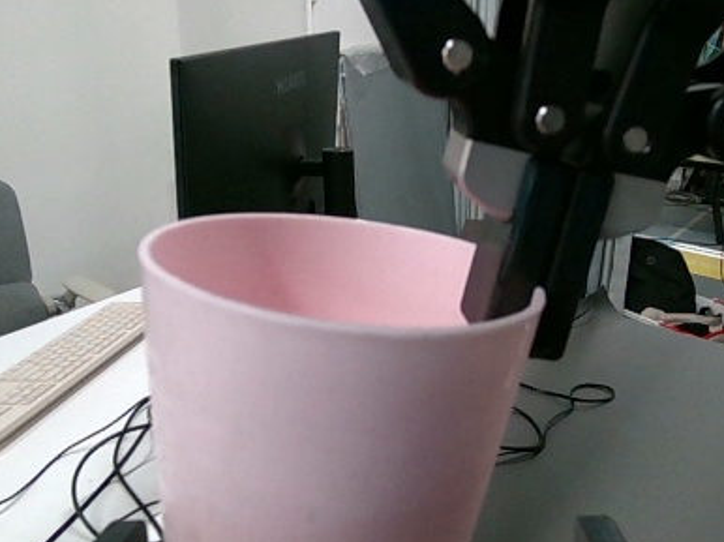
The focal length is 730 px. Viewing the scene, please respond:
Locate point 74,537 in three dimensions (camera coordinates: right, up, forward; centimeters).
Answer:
(-29.4, -27.3, 75.4)

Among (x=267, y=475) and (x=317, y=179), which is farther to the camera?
(x=317, y=179)

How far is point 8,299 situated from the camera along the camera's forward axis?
1.739m

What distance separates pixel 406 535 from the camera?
6.21 inches

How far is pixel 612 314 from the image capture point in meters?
1.243

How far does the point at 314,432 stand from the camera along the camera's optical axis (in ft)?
0.472

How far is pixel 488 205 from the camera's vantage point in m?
0.175

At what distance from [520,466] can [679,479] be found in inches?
7.24

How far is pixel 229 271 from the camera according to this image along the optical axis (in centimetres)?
21.1

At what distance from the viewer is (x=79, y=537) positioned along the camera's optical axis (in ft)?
2.473

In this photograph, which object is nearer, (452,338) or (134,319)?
(452,338)

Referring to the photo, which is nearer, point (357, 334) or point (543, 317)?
point (357, 334)

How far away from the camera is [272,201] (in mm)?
922

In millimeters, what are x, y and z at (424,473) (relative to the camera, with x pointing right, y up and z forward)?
(13, -43, 152)

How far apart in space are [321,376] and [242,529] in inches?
1.73

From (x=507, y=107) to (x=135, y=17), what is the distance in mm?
2571

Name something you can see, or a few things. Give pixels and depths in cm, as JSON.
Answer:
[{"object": "cup", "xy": [332, 509], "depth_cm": 15.1}]

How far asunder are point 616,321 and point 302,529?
1.147 m
